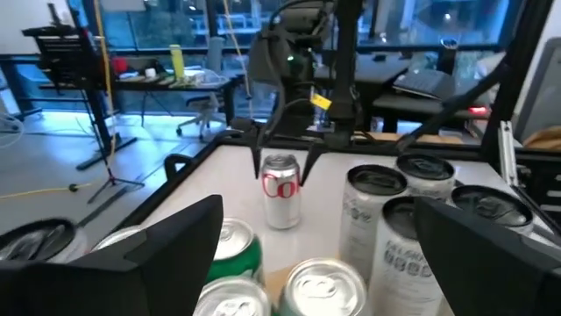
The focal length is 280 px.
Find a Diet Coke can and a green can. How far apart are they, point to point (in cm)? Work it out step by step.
Diet Coke can: at (281, 168), depth ≈ 45.5 cm
Green can: at (238, 255), depth ≈ 22.8 cm
Gap in the image plane ≈ 7.3 cm
Depth gap = 45.5 - 22.8 = 22.7 cm
Distance = √(gap in the image plane² + depth gap²) = √(7.3² + 22.7²) = 23.8 cm
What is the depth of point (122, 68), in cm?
240.4
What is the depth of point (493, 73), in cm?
64.6
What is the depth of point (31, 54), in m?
3.27
